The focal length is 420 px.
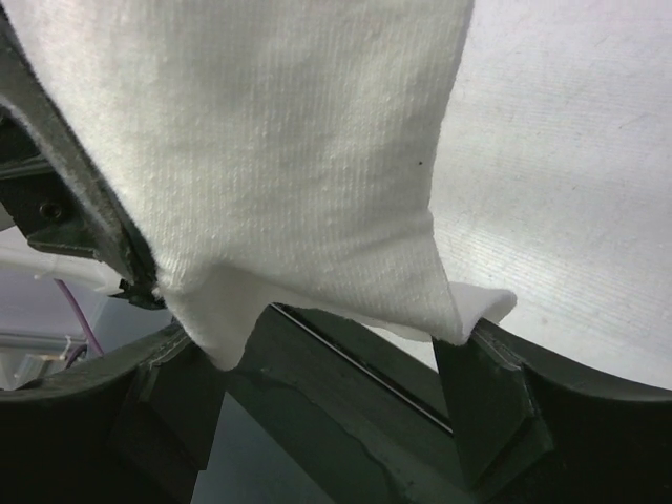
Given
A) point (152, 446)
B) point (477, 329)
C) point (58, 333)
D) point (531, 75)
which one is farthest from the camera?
point (58, 333)

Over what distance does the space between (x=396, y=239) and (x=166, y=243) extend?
4.3 cm

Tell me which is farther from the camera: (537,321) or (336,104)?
(537,321)

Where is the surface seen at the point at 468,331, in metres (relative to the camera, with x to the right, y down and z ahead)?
(0.035, 0.021, 0.107)

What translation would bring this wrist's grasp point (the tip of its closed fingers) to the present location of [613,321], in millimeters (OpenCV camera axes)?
(239, 41, 196)

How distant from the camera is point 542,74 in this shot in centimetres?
43.8

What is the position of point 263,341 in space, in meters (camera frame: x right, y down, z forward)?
(-0.096, 0.124, 0.562)

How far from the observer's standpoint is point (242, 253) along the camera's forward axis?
0.252 ft

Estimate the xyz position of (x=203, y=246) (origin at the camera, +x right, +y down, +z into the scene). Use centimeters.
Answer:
(-2.4, -0.1, 7.5)

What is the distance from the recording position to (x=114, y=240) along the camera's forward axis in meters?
0.074

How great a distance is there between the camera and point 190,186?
7.3 centimetres

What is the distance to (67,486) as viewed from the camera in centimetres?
6.1

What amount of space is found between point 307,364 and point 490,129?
0.349 meters

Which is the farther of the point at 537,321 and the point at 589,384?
the point at 537,321

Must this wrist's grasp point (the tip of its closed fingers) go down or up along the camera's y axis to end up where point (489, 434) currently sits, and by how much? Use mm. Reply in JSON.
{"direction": "down", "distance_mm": 23}

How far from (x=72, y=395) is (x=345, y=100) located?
0.209 ft

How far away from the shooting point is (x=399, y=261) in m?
0.080

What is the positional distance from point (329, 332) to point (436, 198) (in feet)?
0.669

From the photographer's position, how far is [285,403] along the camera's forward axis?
514 millimetres

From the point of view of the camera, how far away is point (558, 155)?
0.407 m

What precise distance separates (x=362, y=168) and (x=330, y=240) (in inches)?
0.57

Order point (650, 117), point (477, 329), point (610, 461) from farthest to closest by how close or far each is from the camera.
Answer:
point (650, 117) > point (477, 329) > point (610, 461)

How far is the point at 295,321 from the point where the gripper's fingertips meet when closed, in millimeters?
402

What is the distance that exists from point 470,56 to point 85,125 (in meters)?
0.514

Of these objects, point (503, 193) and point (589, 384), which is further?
point (503, 193)

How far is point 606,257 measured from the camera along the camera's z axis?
361mm

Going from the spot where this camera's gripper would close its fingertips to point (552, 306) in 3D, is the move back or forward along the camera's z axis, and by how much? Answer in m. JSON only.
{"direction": "forward", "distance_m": 0.225}
